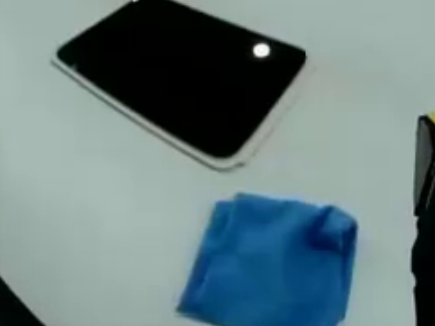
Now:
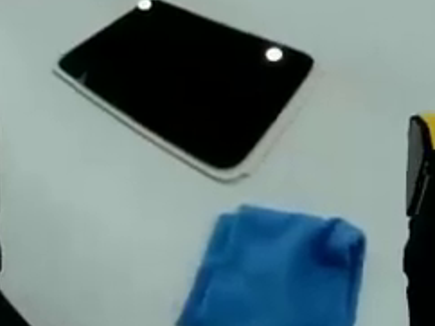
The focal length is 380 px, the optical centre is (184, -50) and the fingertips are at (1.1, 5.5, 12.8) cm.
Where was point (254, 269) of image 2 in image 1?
[249, 253]
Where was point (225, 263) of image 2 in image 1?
[222, 248]
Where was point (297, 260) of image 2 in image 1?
[291, 245]
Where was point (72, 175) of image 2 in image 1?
[70, 165]
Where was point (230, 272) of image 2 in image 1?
[227, 256]
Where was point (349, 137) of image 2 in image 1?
[342, 129]
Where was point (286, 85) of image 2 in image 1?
[280, 79]
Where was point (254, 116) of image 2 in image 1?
[249, 107]
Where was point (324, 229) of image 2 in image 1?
[318, 216]
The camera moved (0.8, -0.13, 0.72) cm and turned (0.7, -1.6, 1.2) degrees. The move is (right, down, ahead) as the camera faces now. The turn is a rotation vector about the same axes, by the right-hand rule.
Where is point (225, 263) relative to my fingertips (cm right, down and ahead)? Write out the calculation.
Same point in image 1: (222, 248)
Lens distortion: large, but it mostly cancels out here
With the camera's turn undone = (222, 248) rotated by (-0.7, 1.6, -1.2) degrees = (240, 256)
Shift in x = 240 − 225 = 15 px
Pixels from centre = 240 − 184 = 56 px
Depth = (focal length × move right − pixels from centre × move ahead) / shift = (380 × 0.8 − 56 × 0.72) / 15 = (304 − 40.32) / 15 = 263.68 / 15 = 17.6 cm
Right of the camera ≈ 2.6 cm
Down from the camera ≈ 19.5 cm
Offset = (right, down, depth) − fingertips = (2.6, 19.5, 17.6) − (1.1, 5.5, 12.8) = (1.5, 14.0, 4.8) cm
Would closing now pinch that exact spot? no
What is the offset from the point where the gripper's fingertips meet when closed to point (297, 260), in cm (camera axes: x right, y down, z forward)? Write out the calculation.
Same point in image 1: (291, 245)
Lens distortion: too large to triangulate
Estimated depth ≈ 16.0 cm
Right of the camera ≈ 6.6 cm
Down from the camera ≈ 18.2 cm
Offset = (right, down, depth) − fingertips = (6.6, 18.2, 16.0) − (1.1, 5.5, 12.8) = (5.5, 12.7, 3.2) cm
Would closing now pinch that exact spot? no
